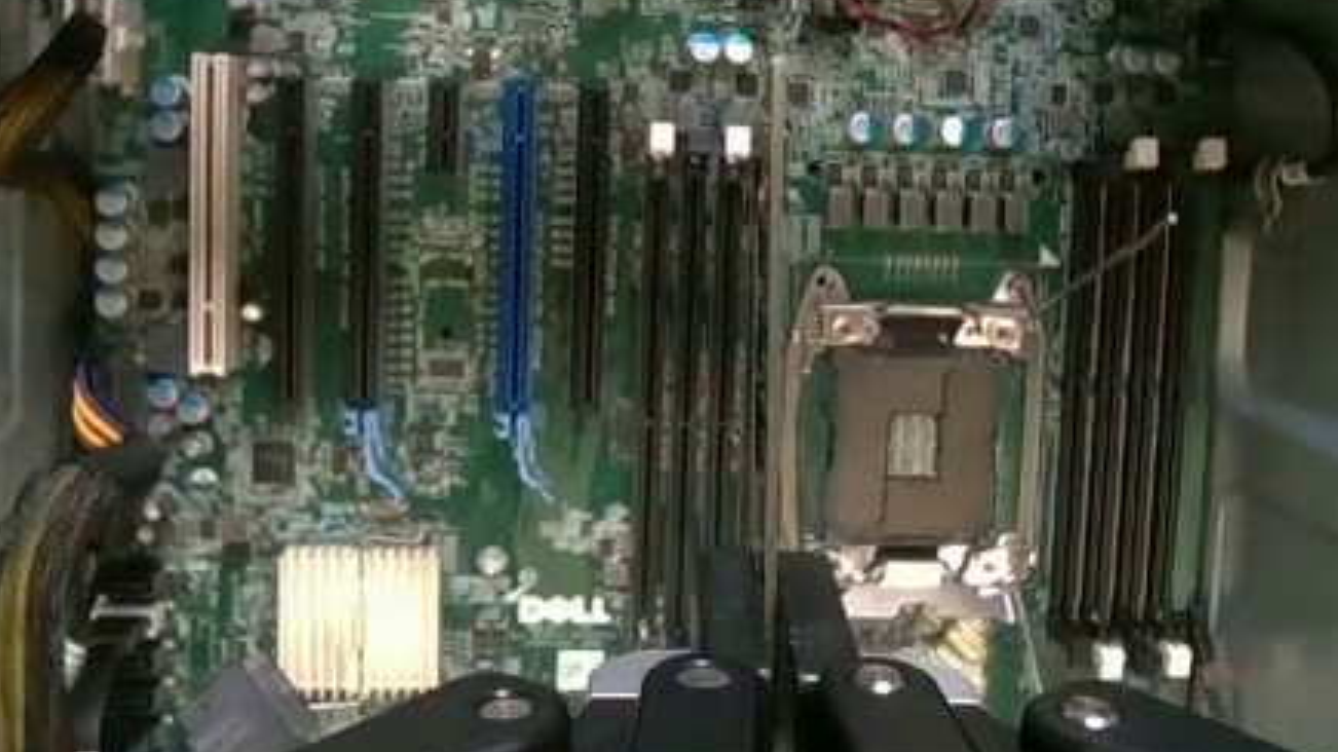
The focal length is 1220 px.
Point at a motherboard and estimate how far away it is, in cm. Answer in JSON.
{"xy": [537, 269], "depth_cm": 34.2}
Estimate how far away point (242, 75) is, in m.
0.328
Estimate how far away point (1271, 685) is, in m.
0.339
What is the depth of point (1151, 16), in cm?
35.1
